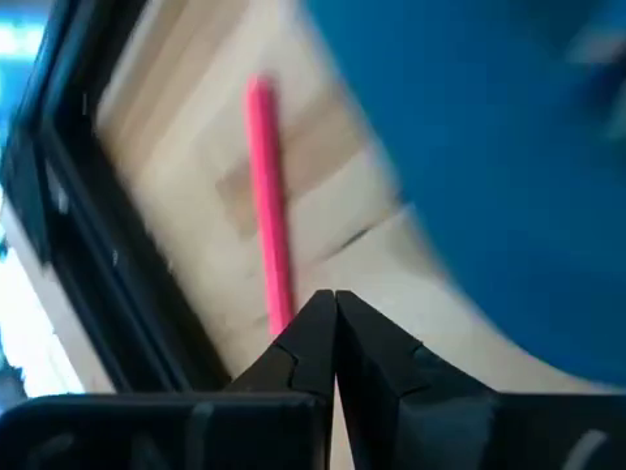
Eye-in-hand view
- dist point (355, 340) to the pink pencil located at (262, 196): 3.0 inches
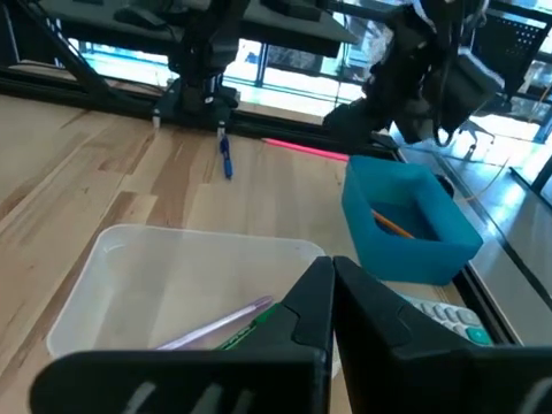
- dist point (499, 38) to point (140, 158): 87.3 inches
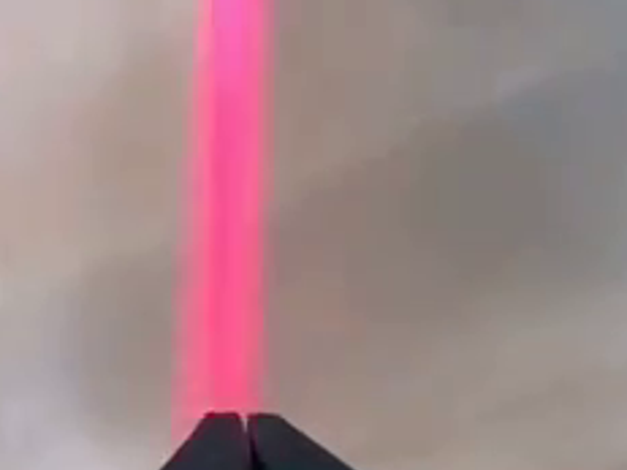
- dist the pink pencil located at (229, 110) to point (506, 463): 3.0 inches
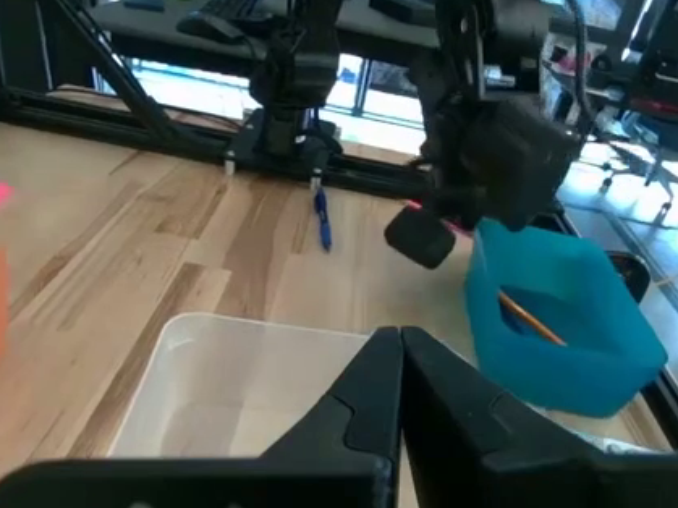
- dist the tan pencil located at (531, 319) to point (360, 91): 125.9 inches
